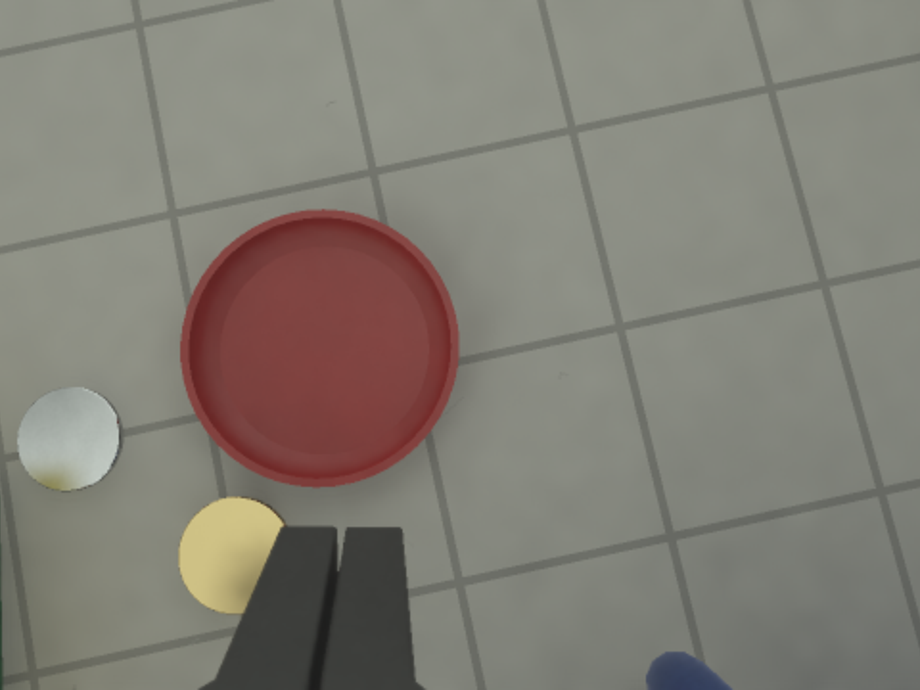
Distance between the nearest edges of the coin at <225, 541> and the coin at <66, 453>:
0.02 metres
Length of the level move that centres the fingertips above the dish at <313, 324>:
0.04 metres
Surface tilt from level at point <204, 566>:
0 degrees
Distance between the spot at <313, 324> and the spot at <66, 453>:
0.06 metres
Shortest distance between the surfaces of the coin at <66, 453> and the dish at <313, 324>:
0.02 metres
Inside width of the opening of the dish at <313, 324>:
0.05 metres
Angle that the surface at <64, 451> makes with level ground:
0 degrees
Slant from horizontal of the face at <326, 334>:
0 degrees
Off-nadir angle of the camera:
6 degrees
